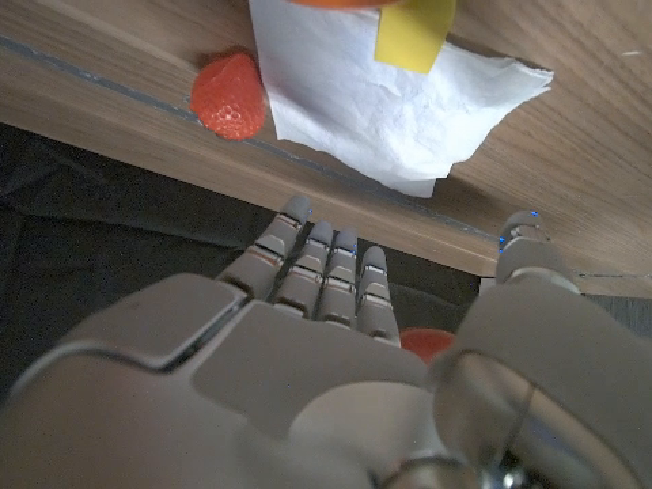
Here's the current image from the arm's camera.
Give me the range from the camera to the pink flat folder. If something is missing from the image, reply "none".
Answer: none
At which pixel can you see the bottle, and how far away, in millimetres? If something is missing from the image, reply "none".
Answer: none
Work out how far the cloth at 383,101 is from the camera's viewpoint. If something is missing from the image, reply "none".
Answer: Roughly 188 millimeters.
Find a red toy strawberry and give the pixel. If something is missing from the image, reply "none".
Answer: 230,98
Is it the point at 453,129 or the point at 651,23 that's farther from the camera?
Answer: That's the point at 453,129.
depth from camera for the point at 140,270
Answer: It's 496 millimeters away.
